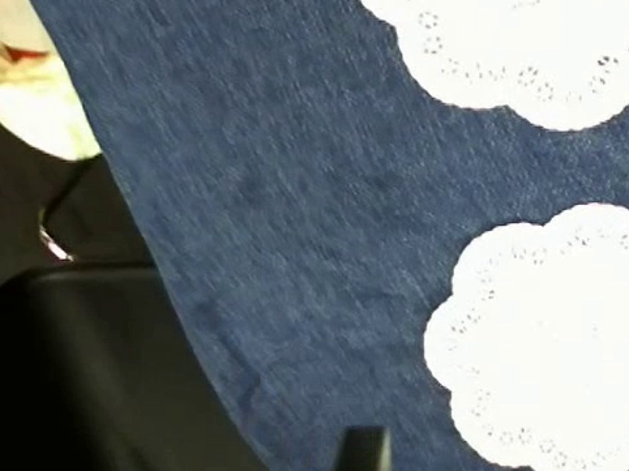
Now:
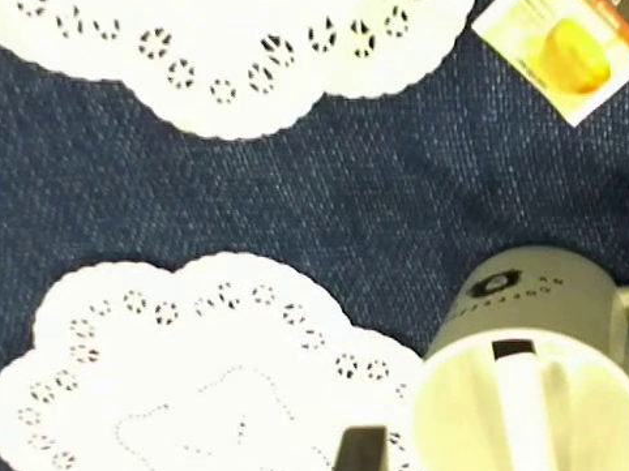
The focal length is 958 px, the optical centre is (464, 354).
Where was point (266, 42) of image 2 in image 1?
[601, 61]
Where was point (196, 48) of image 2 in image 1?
[554, 74]
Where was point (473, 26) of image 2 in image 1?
out of view
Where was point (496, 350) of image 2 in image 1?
out of view
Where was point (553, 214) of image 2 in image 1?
out of view
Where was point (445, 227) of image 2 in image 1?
out of view
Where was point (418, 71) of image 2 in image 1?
out of view
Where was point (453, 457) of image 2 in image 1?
out of view
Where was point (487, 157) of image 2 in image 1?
out of view
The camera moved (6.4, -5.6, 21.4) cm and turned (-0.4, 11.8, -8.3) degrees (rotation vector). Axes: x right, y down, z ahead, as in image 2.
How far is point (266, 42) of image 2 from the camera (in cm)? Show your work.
Match in image 1: (601, 61)
Lens distortion: small
Without the rotation = (601, 61) rotated by (0.4, -11.8, 8.3) degrees = (444, 66)
Disparity in x = 444 - 266 = 178 px
Pixels from centre = 444 - 464 = -20 px
Depth = (focal length * move right - pixels from centre * move ahead) / disparity = (958 * 6.4 - (-20) * 21.4) / 178 = (6131.2 - (-428)) / 178 = 6559.2 / 178 = 36.8 cm
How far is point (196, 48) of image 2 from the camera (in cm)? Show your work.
Match in image 1: (554, 74)
Lens distortion: small
Without the rotation = (554, 74) rotated by (0.4, -11.8, 8.3) degrees = (397, 69)
Disparity in x = 397 - 196 = 201 px
Pixels from centre = 397 - 464 = -67 px
Depth = (focal length * move right - pixels from centre * move ahead) / disparity = (958 * 6.4 - (-67) * 21.4) / 201 = (6131.2 - (-1433.8)) / 201 = 7565 / 201 = 37.6 cm
